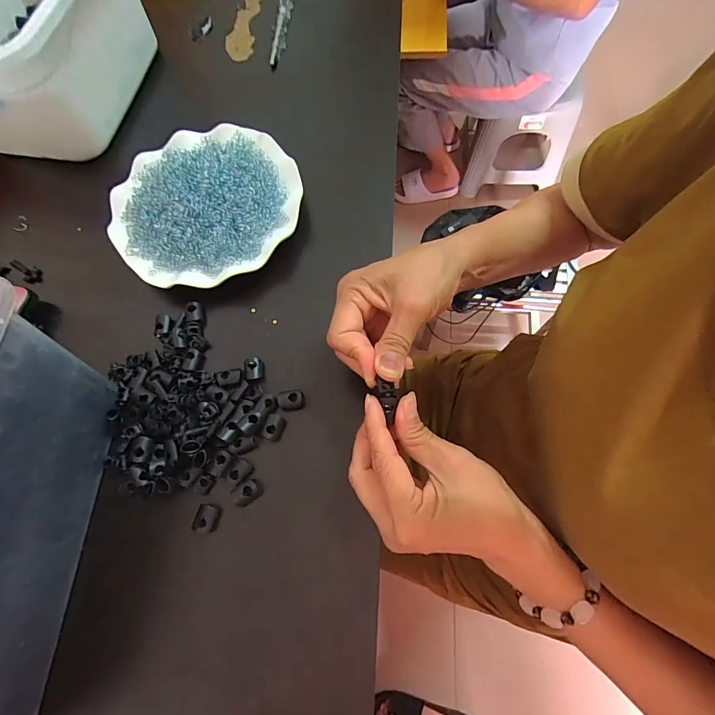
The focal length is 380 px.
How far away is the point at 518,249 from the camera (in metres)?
0.330

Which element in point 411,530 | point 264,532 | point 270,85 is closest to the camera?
point 411,530

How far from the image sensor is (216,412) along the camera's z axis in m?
0.312

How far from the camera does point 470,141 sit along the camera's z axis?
4.293ft

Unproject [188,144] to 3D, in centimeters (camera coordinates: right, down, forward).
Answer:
(-17.0, -21.5, 38.3)

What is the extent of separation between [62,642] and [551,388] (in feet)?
1.273

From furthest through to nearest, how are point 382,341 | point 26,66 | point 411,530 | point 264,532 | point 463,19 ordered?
point 463,19 > point 26,66 > point 264,532 > point 382,341 > point 411,530

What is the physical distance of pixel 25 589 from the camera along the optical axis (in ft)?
0.765

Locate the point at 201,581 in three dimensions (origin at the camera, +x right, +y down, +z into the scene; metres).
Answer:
(-0.115, 0.166, 0.282)

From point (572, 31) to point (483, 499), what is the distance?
0.961 metres

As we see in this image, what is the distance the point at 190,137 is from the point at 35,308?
0.228 meters

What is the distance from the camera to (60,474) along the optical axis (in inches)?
10.44

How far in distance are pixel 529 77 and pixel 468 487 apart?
95.8 centimetres

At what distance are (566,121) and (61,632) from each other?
4.391ft

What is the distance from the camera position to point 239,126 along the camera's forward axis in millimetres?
390

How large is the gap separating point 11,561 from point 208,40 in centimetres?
57.6

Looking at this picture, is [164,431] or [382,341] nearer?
[382,341]

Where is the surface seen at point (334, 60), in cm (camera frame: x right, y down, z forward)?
(-2.9, -37.0, 47.4)

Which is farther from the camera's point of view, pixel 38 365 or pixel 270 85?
pixel 270 85

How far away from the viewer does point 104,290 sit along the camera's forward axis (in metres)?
0.368

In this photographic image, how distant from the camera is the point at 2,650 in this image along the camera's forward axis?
0.220 m

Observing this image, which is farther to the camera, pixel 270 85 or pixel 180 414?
pixel 270 85

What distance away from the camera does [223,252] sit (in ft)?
1.131
